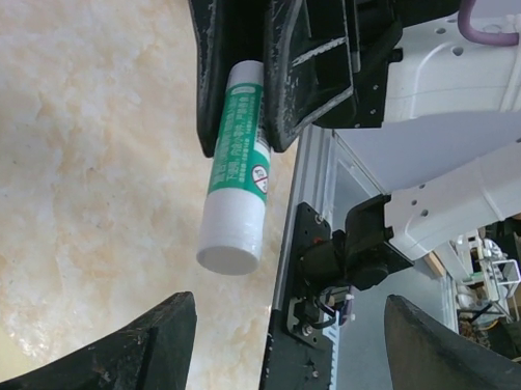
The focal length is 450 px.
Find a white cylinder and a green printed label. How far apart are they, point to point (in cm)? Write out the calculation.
White cylinder: pixel (231, 228), depth: about 13.2 cm
Green printed label: pixel (241, 165), depth: about 14.3 cm
Difference in the image plane: about 2.1 cm
Depth difference = 14.3 - 13.2 = 1.1 cm
Total distance = sqrt(difference in the image plane^2 + depth difference^2) = sqrt(2.1^2 + 1.1^2) = 2.4 cm
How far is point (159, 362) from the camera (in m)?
0.110
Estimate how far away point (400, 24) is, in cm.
28.4
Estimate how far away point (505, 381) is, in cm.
7.7
